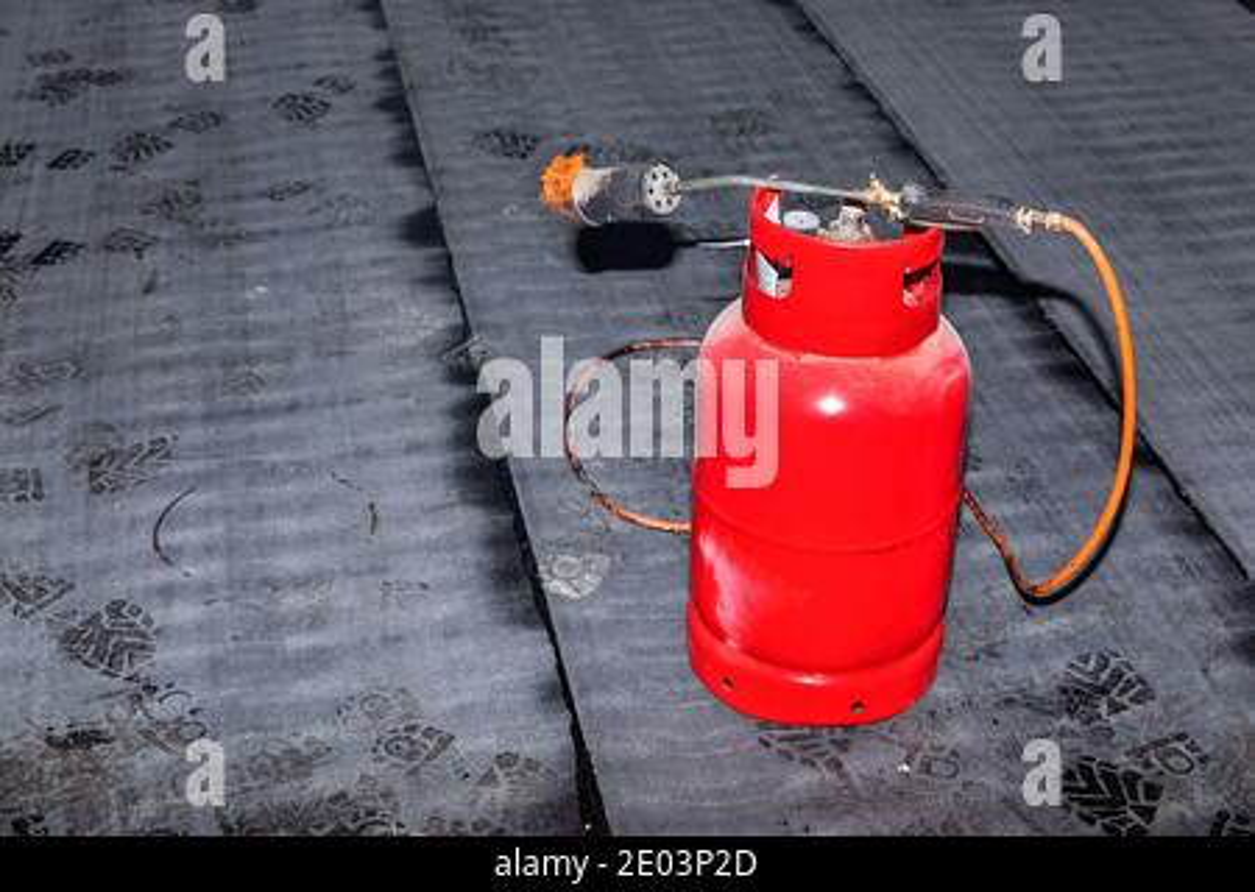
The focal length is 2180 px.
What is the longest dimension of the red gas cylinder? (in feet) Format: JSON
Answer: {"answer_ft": 1.7}
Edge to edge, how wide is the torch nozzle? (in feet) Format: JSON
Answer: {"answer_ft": 0.2}
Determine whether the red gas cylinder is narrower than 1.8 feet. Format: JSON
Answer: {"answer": true}
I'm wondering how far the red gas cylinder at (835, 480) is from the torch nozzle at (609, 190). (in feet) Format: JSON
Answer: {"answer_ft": 1.4}
